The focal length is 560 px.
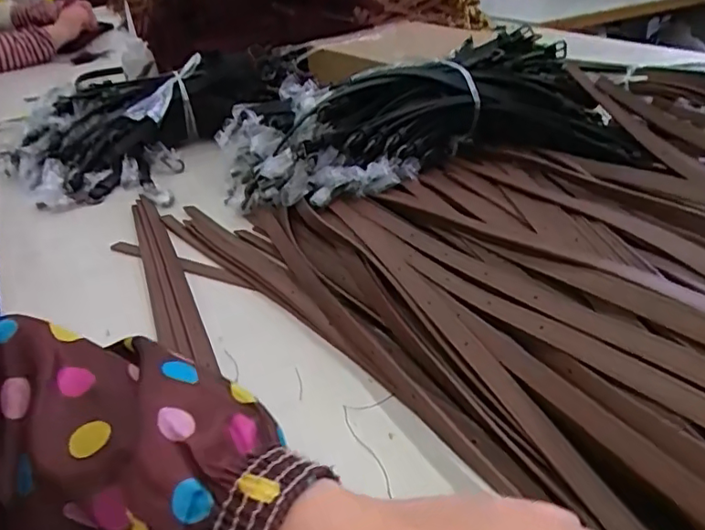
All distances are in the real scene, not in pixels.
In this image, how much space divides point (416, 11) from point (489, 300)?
1122 millimetres

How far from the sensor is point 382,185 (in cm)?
57.9

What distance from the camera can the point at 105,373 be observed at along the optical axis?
0.270 metres

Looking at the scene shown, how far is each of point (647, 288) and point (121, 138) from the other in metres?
0.693

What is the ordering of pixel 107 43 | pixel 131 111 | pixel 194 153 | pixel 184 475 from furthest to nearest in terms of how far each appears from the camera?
pixel 107 43 > pixel 194 153 > pixel 131 111 > pixel 184 475

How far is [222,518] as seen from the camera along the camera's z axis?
0.212 m

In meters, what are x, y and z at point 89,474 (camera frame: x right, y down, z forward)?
(-0.108, 0.086, 0.232)

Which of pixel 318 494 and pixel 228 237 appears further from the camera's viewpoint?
pixel 228 237

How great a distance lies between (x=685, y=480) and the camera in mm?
248

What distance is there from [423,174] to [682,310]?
352 mm

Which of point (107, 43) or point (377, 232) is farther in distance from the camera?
point (107, 43)

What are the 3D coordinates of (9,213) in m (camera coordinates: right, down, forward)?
(-0.431, -0.065, 0.710)

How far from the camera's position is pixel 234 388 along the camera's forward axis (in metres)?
0.262

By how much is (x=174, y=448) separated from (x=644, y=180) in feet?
1.592

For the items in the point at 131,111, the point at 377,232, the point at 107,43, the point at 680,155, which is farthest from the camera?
the point at 107,43

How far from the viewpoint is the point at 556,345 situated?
342 millimetres

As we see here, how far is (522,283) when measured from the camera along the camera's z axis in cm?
38.9

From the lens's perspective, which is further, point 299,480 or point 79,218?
point 79,218

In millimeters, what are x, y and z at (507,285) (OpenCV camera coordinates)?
(109, 15, 399)

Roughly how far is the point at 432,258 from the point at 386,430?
150 mm

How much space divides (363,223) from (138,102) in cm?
40.6

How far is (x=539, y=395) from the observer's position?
0.332 metres

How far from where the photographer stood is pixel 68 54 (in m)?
1.496
